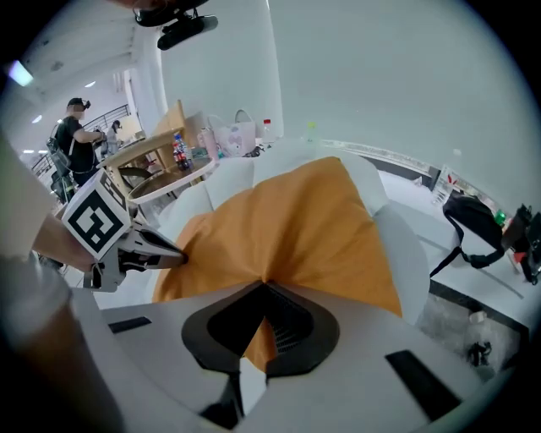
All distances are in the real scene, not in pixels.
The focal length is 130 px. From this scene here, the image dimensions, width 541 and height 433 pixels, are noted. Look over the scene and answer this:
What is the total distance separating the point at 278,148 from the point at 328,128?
11.69 inches

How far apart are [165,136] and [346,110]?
129.1 centimetres

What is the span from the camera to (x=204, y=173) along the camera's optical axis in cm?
60.8

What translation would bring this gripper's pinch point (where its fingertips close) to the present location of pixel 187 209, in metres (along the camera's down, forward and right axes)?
(-0.082, 0.366, -0.333)

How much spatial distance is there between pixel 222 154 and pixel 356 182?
1011 millimetres

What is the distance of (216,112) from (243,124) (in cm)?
41.6

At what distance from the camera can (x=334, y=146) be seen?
53.5 cm

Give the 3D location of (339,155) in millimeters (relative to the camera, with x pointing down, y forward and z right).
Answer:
(-167, 303, 190)

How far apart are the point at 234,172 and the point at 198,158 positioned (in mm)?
622

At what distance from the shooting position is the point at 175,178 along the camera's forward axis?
1.817 ft

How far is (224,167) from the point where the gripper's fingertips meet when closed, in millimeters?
515

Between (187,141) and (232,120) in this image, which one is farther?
(187,141)

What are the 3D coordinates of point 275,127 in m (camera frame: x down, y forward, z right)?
(-0.582, 0.735, 0.035)

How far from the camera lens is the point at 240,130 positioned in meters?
0.729

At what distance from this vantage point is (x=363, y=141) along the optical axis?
43.5 cm

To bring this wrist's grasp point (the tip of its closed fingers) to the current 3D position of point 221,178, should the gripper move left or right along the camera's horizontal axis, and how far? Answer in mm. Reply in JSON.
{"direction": "left", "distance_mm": 195}

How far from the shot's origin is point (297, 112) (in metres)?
0.519

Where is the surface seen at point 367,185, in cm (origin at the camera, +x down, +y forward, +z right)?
(-7.0, 24.7, 22.4)

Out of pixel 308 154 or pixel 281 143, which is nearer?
pixel 308 154

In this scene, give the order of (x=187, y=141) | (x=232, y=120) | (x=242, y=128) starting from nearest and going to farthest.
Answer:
1. (x=242, y=128)
2. (x=232, y=120)
3. (x=187, y=141)

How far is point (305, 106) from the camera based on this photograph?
1.590 feet

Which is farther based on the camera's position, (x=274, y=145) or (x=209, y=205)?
(x=209, y=205)

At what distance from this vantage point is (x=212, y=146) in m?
0.862

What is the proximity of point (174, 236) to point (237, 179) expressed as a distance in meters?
0.327

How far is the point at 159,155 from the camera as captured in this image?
145.1cm

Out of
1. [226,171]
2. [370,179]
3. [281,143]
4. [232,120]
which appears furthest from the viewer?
[232,120]
